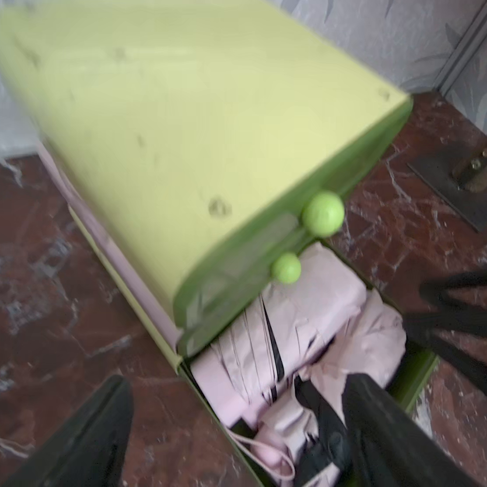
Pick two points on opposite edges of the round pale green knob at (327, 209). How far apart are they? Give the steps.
Actual size ≈ 2.5 cm
Edges: (310, 232), (339, 196)
Size in pixels = √((339 - 310)² + (232 - 196)²) = 46 px
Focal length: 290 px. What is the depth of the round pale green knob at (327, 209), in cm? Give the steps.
Distance from the camera = focal length · actual size / size in pixels = 290 · 2.5 / 46 = 15.8 cm
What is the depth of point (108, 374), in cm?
28.0
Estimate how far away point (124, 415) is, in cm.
9.0
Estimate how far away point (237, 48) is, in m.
0.181
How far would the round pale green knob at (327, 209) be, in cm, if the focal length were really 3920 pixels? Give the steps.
Distance from the camera = focal length · actual size / size in pixels = 3920 · 2.5 / 46 = 213.0 cm
